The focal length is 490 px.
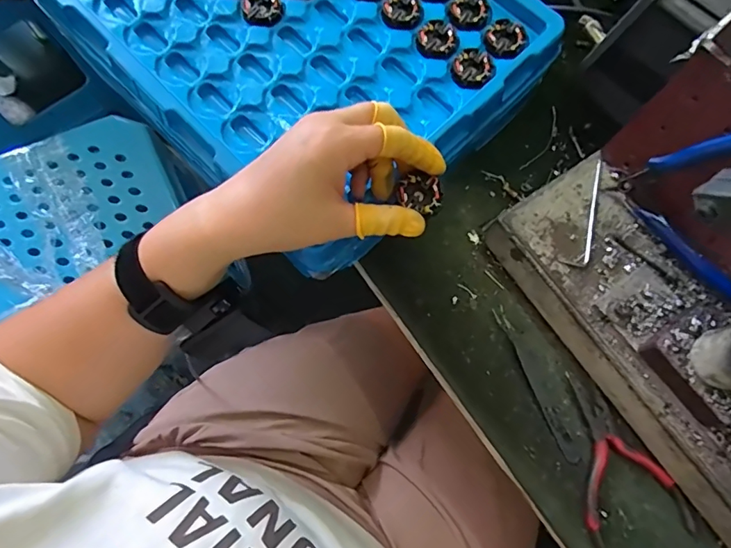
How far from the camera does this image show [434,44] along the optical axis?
376mm

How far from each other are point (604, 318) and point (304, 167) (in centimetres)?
22.2

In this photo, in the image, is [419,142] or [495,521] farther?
[495,521]

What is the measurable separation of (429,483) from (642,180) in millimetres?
340

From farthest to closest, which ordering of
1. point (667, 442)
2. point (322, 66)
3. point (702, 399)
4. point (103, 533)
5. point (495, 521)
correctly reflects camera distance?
point (495, 521), point (322, 66), point (667, 442), point (702, 399), point (103, 533)

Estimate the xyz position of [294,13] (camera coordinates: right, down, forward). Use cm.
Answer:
(-5.6, -20.5, 38.4)

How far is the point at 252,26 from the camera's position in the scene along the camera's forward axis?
37.9cm

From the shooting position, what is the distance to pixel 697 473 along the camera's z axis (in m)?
0.31

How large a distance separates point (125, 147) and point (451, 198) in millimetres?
548

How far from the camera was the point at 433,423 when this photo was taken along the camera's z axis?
1.775ft

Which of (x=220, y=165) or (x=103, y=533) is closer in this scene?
(x=103, y=533)

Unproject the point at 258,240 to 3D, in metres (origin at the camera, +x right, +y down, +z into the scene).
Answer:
(-0.063, -0.019, 0.287)

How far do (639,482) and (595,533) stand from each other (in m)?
0.05

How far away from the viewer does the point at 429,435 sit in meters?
0.53

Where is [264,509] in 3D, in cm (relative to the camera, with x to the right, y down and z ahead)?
(-5.9, 13.7, 28.4)

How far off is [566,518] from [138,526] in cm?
27.3

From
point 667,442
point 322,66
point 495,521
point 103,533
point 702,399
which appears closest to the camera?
point 103,533

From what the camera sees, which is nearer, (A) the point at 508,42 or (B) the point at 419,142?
(B) the point at 419,142

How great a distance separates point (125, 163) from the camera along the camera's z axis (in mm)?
730

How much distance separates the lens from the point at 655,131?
12.94 inches

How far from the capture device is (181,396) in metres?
0.54

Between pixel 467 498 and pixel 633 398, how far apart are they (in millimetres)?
217

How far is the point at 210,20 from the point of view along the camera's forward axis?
381 mm
